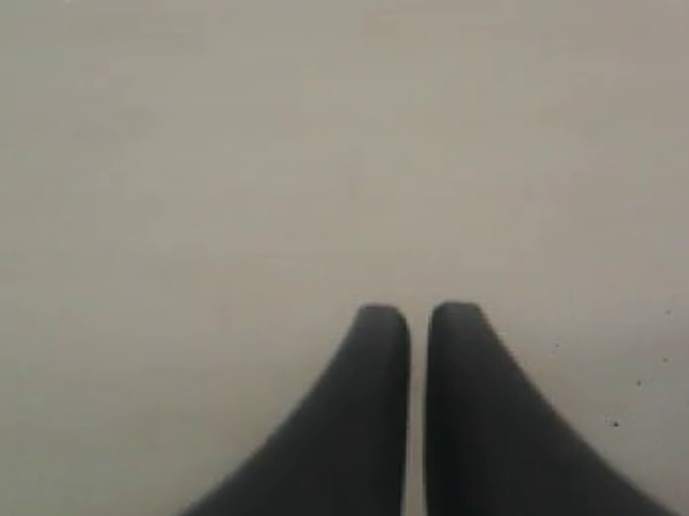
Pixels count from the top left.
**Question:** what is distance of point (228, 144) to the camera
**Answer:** 52.6 centimetres

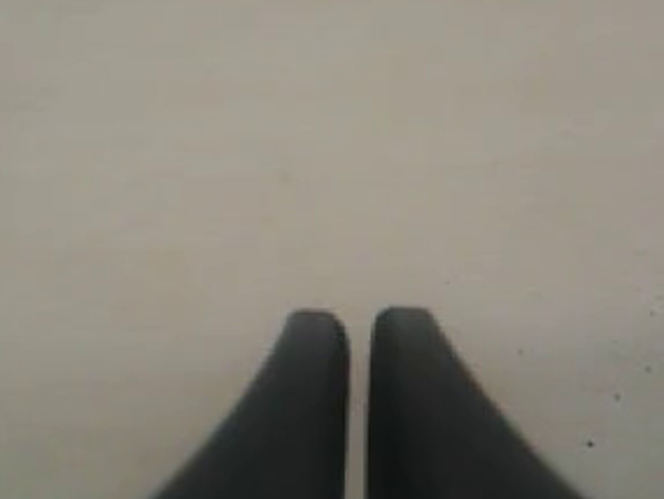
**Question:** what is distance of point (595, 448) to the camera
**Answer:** 37.7 centimetres

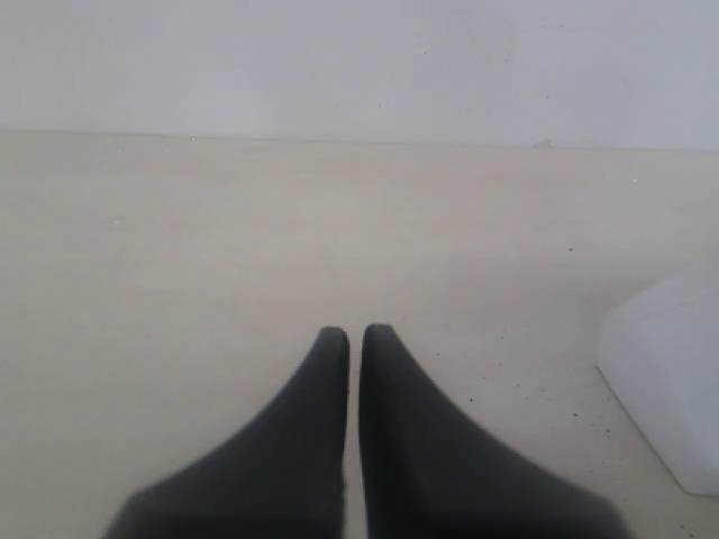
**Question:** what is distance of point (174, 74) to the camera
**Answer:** 65.7 centimetres

